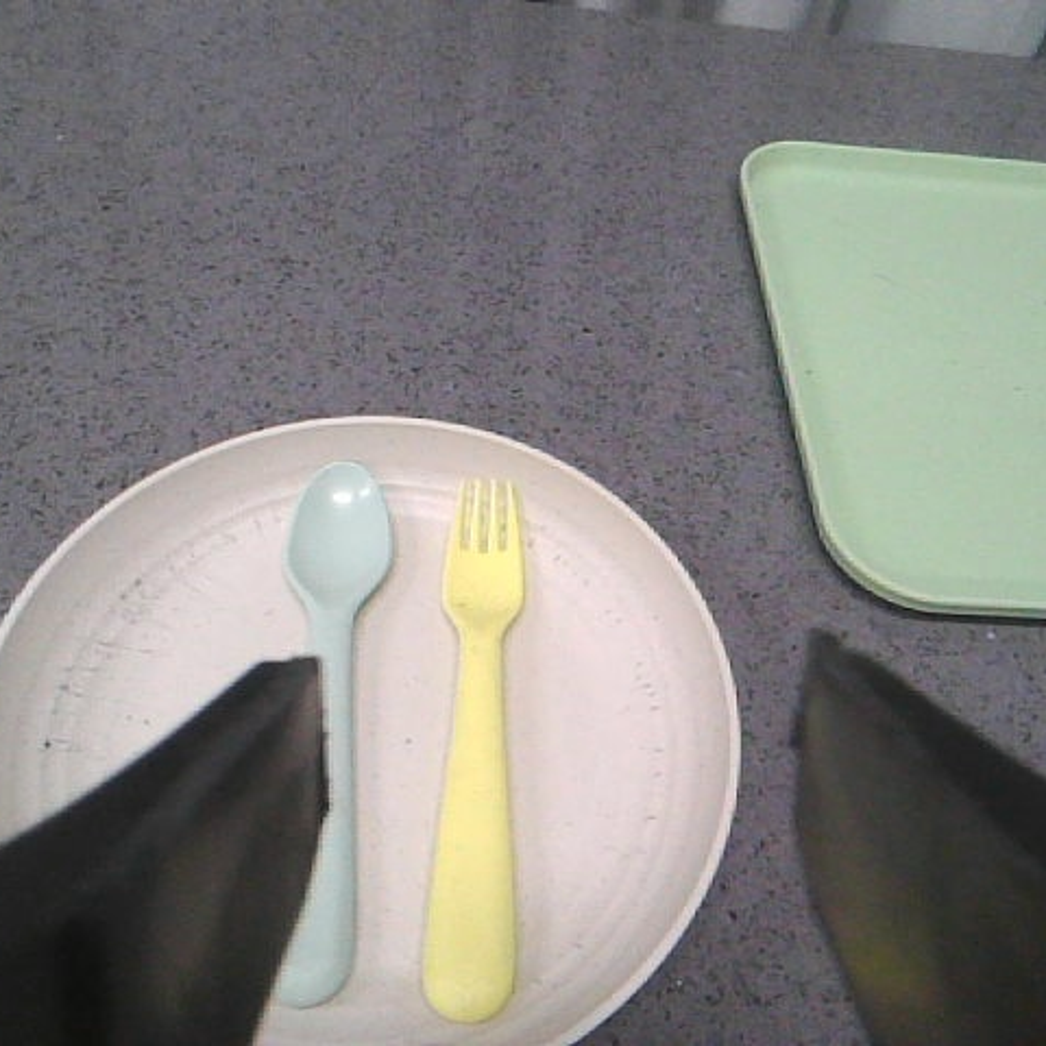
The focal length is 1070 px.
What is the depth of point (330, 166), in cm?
47.9
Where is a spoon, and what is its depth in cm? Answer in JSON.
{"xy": [338, 532], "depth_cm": 33.3}
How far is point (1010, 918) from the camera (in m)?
0.076
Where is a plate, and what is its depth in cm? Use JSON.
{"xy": [164, 598], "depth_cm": 31.8}
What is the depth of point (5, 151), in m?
0.456
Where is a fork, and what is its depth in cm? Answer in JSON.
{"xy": [469, 935], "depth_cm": 26.0}
